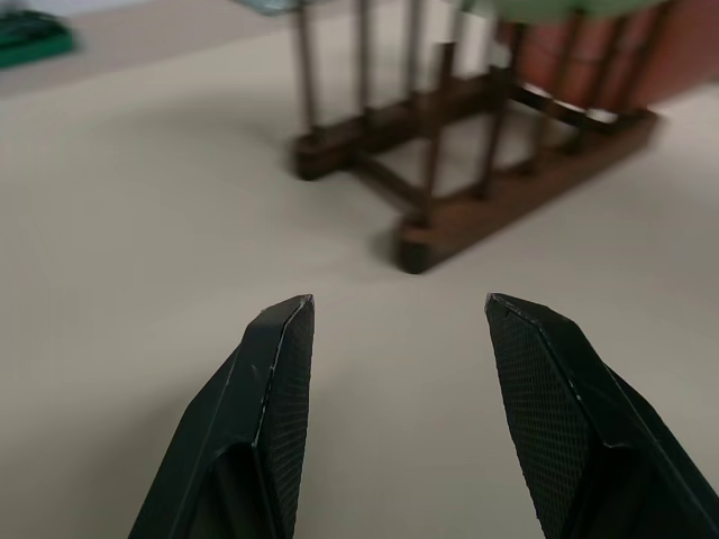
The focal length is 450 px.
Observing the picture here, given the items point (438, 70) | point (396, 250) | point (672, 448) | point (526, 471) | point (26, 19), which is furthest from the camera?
point (26, 19)

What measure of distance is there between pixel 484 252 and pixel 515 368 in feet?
0.436

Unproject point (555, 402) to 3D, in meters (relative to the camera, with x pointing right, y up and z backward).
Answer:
(0.030, -0.020, -0.069)

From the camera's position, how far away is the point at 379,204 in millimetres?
239

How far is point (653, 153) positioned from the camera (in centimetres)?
28.1

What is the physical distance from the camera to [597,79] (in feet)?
0.748

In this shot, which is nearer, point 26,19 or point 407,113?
point 407,113

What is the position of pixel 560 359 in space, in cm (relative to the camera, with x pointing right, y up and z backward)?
(3.2, -1.4, -7.0)

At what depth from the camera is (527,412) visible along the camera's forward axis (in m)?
0.080

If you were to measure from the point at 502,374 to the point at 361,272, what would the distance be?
11.1cm

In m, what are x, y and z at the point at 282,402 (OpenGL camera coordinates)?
(-0.012, -0.021, -0.070)

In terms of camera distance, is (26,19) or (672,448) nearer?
(672,448)

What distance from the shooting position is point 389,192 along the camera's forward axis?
0.248 m

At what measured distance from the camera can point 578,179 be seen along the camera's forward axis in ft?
0.810

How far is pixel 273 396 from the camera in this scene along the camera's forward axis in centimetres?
6.6

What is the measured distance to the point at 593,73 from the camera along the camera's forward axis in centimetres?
23.2

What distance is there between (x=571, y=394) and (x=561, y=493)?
0.053 ft

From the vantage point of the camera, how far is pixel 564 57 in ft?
0.633

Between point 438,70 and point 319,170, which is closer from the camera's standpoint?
point 438,70

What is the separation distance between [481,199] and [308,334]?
148 mm

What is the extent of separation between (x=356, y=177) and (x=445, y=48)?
0.380 ft

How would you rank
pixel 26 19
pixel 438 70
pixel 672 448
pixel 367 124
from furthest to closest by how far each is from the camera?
pixel 26 19 → pixel 367 124 → pixel 438 70 → pixel 672 448
